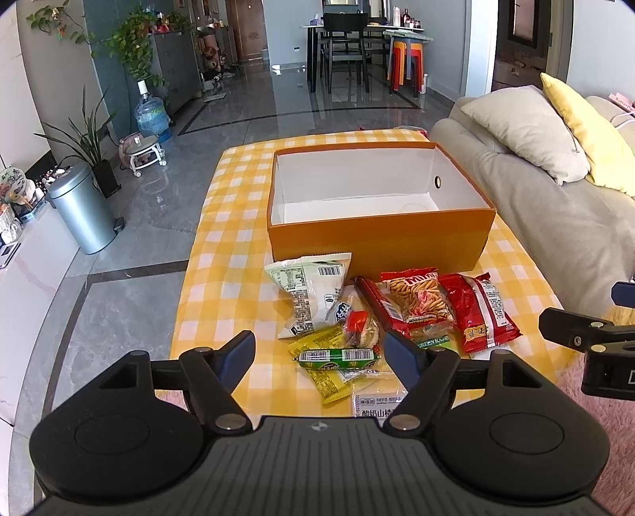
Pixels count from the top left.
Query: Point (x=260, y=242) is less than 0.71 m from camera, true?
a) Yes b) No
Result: a
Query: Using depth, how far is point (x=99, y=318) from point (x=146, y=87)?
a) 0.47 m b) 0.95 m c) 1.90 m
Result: c
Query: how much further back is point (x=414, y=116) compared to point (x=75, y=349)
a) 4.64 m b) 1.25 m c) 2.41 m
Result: b
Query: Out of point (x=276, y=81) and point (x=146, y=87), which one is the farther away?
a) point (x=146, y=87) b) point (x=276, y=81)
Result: b
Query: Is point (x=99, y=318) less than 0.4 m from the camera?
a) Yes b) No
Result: b
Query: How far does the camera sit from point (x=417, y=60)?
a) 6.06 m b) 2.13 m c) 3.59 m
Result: b
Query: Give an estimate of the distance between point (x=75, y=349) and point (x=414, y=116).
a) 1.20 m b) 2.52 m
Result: b
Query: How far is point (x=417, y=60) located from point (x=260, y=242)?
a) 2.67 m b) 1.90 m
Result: a
